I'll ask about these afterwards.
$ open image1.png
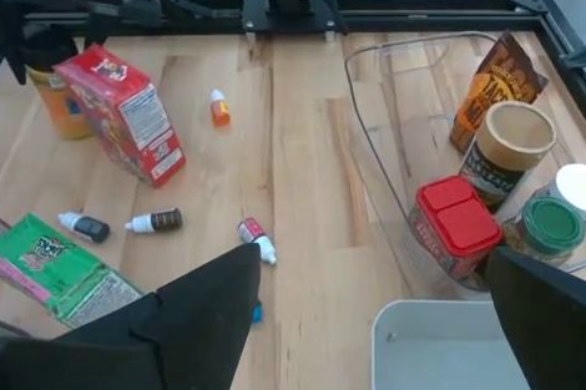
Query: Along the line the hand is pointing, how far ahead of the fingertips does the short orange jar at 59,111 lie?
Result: 31.0 centimetres.
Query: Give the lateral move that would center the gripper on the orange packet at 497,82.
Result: 13.9 centimetres right.
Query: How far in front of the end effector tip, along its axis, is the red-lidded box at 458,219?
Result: 18.8 centimetres.
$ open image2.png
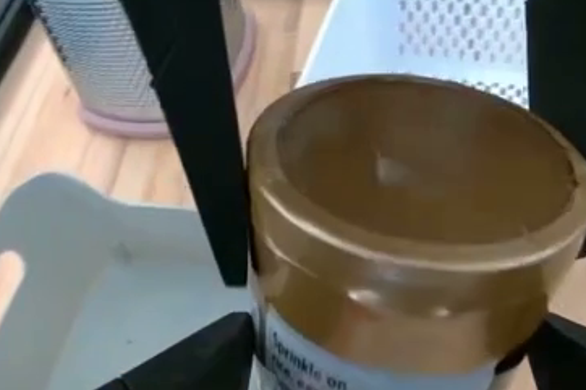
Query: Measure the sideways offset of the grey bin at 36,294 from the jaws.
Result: 17.4 centimetres left.
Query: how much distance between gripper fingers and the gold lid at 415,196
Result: 3.2 centimetres.
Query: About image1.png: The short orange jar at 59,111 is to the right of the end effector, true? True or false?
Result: False.
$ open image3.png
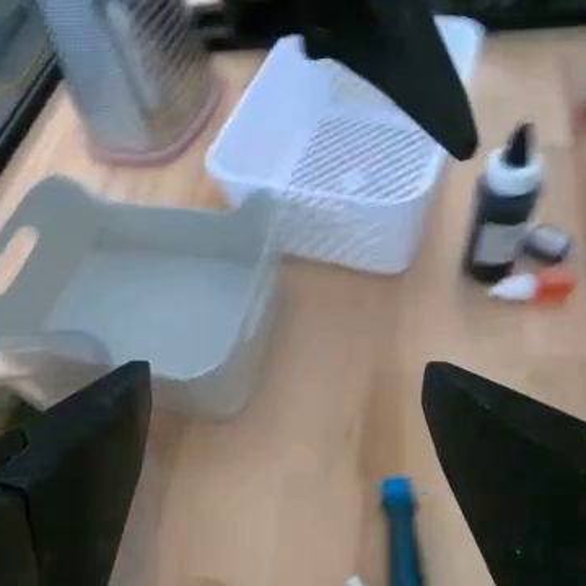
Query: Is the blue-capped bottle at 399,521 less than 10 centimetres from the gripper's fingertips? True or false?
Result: False.
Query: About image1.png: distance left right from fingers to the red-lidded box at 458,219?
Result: 7.6 centimetres right.
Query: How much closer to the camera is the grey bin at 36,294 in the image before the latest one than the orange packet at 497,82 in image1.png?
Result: 12.1 centimetres.
